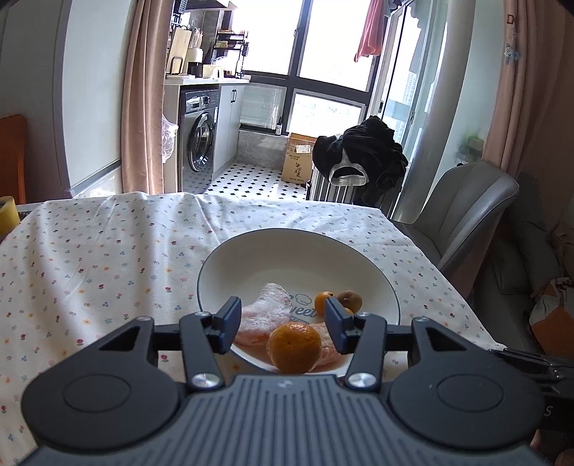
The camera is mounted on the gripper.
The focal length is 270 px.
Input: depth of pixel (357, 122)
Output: It's about 2515 mm away.
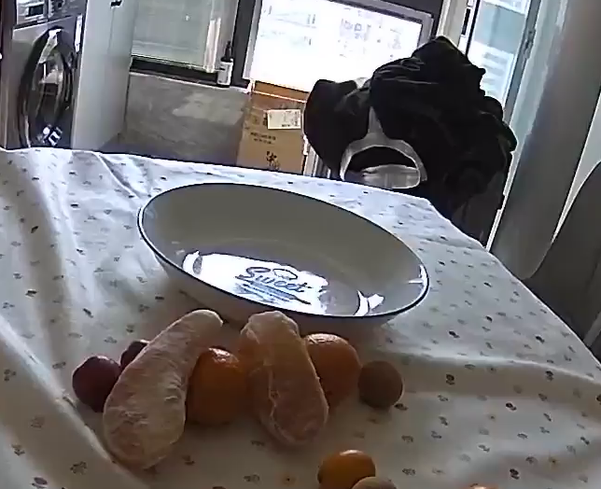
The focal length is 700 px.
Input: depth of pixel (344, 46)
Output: It's about 3019 mm away.
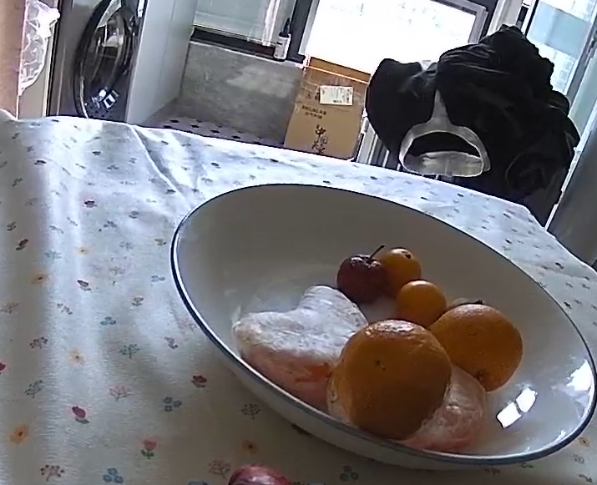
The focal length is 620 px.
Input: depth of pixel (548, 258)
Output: It's about 475 mm away.
